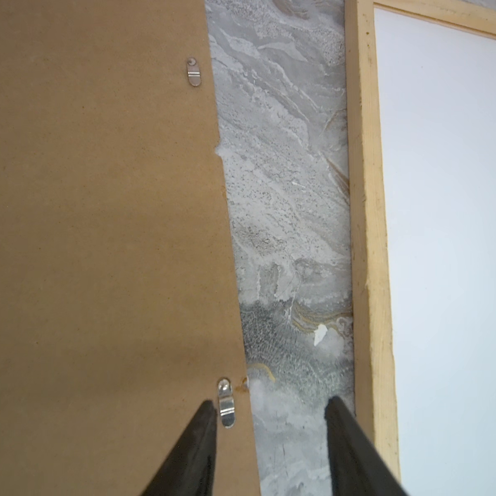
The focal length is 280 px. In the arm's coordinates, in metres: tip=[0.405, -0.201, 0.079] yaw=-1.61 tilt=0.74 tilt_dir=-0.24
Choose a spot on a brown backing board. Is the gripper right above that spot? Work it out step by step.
Brown backing board: pixel (62, 315)
Going straight down, the gripper lands at: (246, 384)
Offset right in the picture ≈ -0.098 m
Offset up in the picture ≈ 0.034 m
Picture right, in the arm's axes = (cos(yaw), sin(yaw)) = (cos(-1.61), sin(-1.61)) = (-0.039, -0.999)
Picture up, in the arm's axes = (-sin(yaw), cos(yaw)) = (0.999, -0.039)
Move = offset right * picture right + offset up * picture up = -0.098 * (-0.039, -0.999) + 0.034 * (0.999, -0.039) = (0.038, 0.097) m
New position = tip + move = (0.405, -0.201) + (0.038, 0.097) = (0.443, -0.104) m
Length of the move = sqrt(0.038^2 + 0.097^2) = 0.104 m
Lined up (within 0.02 m)? 0.104 >= 0.02, so no
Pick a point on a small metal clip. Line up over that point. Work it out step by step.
Small metal clip: pixel (225, 388)
Going straight down, the gripper lands at: (246, 384)
Offset right in the picture ≈ -0.012 m
Offset up in the picture ≈ -0.001 m
Picture right, in the arm's axes = (cos(yaw), sin(yaw)) = (cos(-1.61), sin(-1.61)) = (-0.039, -0.999)
Picture up, in the arm's axes = (-sin(yaw), cos(yaw)) = (0.999, -0.039)
Move = offset right * picture right + offset up * picture up = -0.012 * (-0.039, -0.999) + (-0.001) * (0.999, -0.039) = (-0.001, 0.012) m
New position = tip + move = (0.405, -0.201) + (-0.001, 0.012) = (0.404, -0.189) m
Length of the move = sqrt((-0.001)^2 + 0.012^2) = 0.012 m
Lined up before the move (within 0.02 m)? 0.012 < 0.02, so yes
